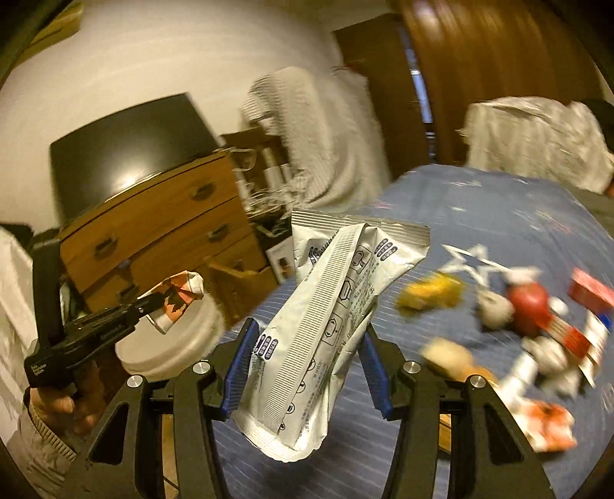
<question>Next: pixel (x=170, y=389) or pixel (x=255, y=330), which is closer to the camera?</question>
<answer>Pixel (x=170, y=389)</answer>
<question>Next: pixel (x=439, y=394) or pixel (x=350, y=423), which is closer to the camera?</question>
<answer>Pixel (x=439, y=394)</answer>
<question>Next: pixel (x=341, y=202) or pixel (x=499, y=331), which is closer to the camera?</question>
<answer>Pixel (x=499, y=331)</answer>
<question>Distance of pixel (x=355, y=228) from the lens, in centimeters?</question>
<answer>12.6 centimeters</answer>
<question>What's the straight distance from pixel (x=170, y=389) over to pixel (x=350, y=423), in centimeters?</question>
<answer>20.6 centimeters</answer>
